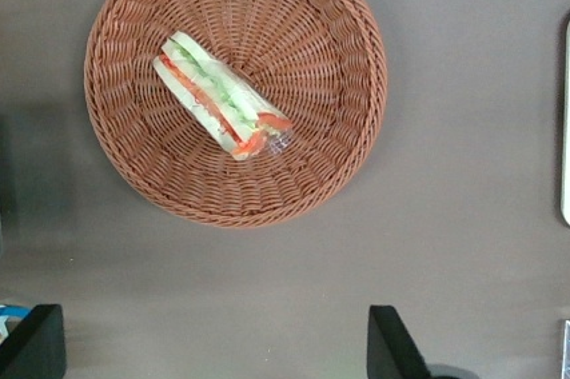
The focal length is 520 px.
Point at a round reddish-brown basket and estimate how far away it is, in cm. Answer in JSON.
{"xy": [322, 22], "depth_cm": 52.2}
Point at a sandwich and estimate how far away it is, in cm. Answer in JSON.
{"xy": [219, 96], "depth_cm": 45.9}
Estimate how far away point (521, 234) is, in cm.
60.9
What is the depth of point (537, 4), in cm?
52.5
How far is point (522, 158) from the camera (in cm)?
57.9
